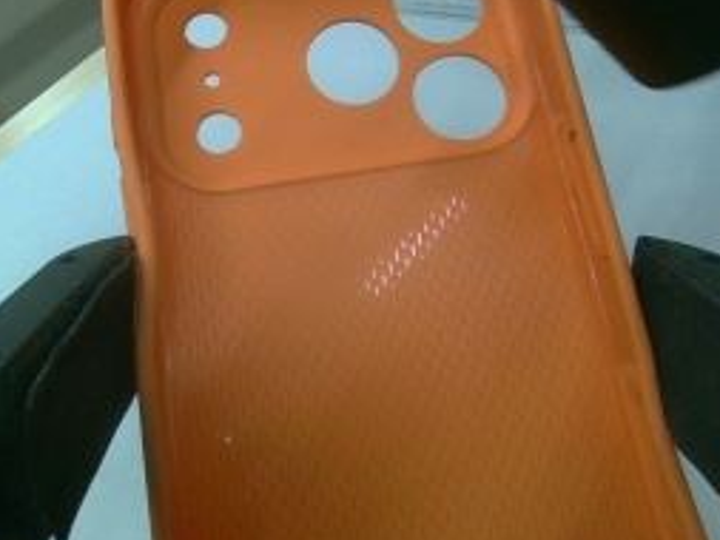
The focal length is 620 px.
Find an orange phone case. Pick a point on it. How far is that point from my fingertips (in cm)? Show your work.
Where the fingertips would meet: at (375, 273), depth ≈ 11.4 cm
Orange phone case: at (402, 424), depth ≈ 8.7 cm
Forward = object depth - fingertip depth = 8.7 - 11.4 = -2.7 cm
Right of the fingertips ≈ 0.2 cm
Down from the fingertips ≈ 2.0 cm
Straight-line distance = sqrt(forward^2 + right^2 + down^2) = sqrt((-2.7)^2 + 0.2^2 + 2.0^2) = 3.4 cm
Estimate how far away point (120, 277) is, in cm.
8.2
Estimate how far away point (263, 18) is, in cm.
10.3
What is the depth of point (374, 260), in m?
0.09
